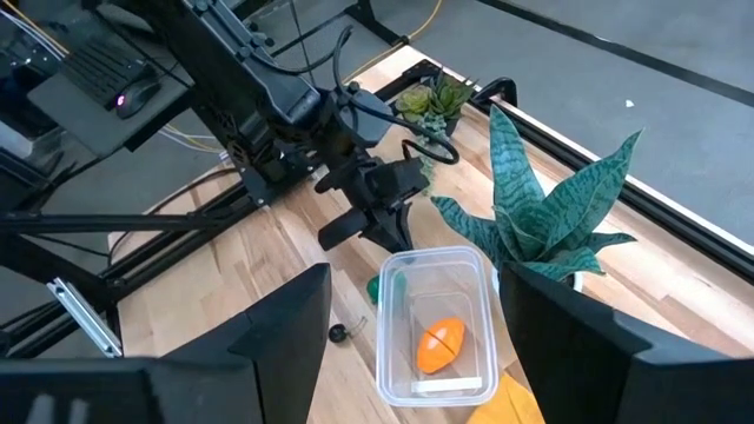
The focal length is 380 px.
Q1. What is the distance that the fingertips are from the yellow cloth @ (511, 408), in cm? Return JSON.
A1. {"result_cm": 37.4}

